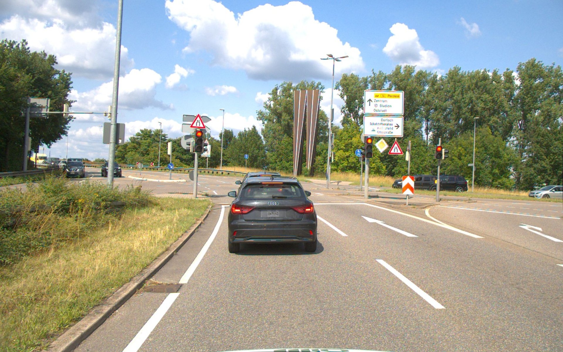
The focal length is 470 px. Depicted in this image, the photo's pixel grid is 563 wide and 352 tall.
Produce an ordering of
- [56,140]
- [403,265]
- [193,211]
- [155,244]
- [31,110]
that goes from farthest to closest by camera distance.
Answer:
[56,140] → [31,110] → [193,211] → [155,244] → [403,265]

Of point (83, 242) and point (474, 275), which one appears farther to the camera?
point (83, 242)

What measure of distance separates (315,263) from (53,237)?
165 inches

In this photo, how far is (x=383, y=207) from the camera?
19.6 meters

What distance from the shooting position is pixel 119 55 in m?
13.7

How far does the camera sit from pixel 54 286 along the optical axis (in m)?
5.41

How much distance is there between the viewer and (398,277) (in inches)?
274

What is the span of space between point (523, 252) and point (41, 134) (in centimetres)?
6305

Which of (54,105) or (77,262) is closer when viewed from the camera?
(77,262)

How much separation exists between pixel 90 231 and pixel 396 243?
249 inches

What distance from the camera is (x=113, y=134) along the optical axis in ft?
44.8

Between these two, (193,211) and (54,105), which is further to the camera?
(54,105)

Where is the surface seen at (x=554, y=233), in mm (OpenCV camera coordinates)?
(7563, 1628, 13370)

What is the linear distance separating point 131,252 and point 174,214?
630cm

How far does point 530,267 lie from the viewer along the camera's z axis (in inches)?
318

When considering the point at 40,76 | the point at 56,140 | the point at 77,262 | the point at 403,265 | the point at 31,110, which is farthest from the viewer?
the point at 56,140

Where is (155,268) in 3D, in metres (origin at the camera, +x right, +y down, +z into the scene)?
(-1.99, 1.38, 7.22)

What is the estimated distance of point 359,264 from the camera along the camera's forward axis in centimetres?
795

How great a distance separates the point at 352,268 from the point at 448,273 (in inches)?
58.5

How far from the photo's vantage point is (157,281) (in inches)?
257

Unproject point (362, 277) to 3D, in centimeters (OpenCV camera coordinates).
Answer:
(113, 147, 702)

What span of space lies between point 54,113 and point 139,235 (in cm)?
3498

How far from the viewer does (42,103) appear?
40.2m
